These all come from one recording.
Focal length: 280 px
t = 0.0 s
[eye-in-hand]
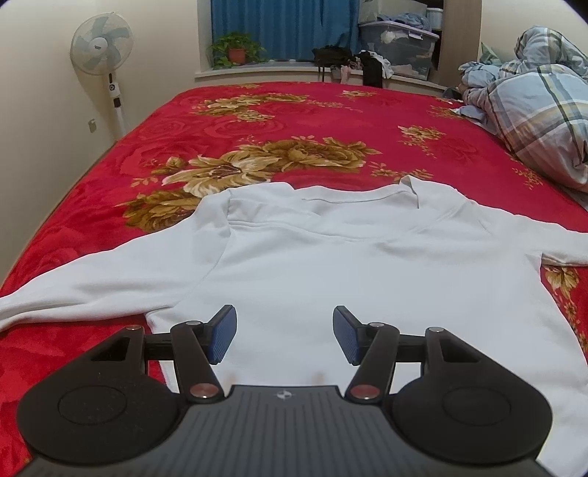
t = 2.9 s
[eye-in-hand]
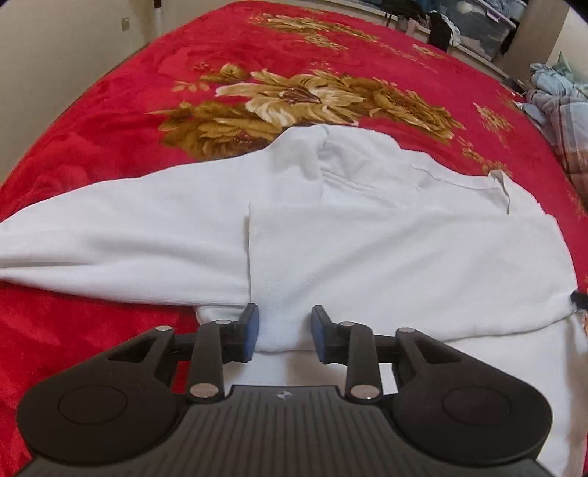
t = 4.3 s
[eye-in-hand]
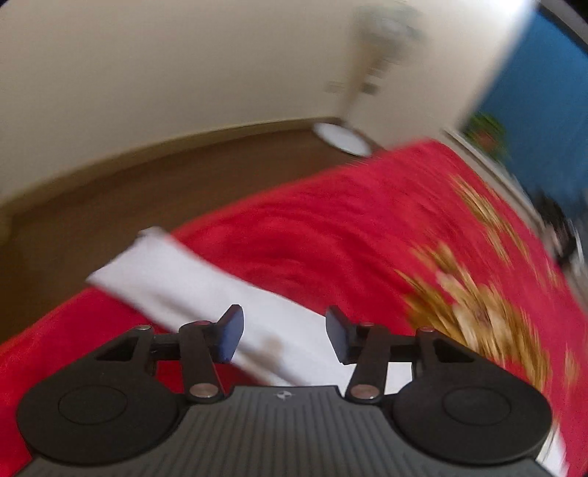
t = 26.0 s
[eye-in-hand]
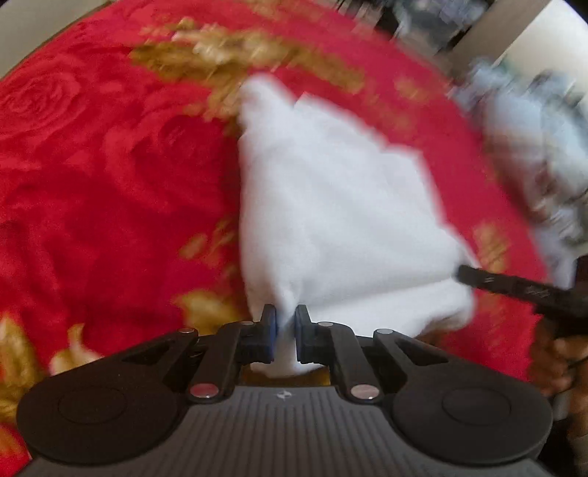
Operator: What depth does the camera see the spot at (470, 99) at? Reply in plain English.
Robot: Somewhere near 41.6 inches.
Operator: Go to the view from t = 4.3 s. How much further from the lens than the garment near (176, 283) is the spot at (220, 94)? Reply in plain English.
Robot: Looks like 34.0 inches.
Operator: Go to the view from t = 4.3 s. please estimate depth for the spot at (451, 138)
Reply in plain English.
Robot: Its depth is about 59.5 inches.
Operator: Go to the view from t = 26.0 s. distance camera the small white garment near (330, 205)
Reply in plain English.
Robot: About 7.7 inches.
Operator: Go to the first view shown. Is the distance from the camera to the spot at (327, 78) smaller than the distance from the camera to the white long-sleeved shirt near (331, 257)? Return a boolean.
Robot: False
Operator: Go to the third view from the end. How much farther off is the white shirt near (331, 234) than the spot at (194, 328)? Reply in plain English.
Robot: That's about 1.1 inches.
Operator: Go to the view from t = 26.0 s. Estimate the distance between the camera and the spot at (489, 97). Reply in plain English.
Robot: The camera is 33.0 inches from the spot at (489, 97).
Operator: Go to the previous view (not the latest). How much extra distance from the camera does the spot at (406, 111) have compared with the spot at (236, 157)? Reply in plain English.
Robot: Looks like 12.2 inches.
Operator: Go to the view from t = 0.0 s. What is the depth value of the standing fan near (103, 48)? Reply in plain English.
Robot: 41.3 inches from the camera.
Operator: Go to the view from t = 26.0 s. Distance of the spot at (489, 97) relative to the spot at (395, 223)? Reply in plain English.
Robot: They're about 47.5 inches apart.
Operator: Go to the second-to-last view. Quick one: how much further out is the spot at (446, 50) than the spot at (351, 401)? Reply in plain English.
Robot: Just about 45.2 inches.
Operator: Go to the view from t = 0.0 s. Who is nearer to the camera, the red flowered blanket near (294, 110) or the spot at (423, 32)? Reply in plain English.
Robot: The red flowered blanket near (294, 110) is in front.
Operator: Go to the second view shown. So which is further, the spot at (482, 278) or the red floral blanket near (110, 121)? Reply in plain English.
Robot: The red floral blanket near (110, 121), I'd say.
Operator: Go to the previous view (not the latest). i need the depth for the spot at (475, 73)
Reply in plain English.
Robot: Close to 46.6 inches.
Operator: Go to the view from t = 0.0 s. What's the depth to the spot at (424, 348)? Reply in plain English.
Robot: It's roughly 3.2 inches from the lens.
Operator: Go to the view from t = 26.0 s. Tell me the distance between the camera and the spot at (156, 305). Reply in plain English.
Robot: Its depth is about 6.7 inches.
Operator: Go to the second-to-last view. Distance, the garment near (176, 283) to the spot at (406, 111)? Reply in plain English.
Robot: It's about 75.1 inches.
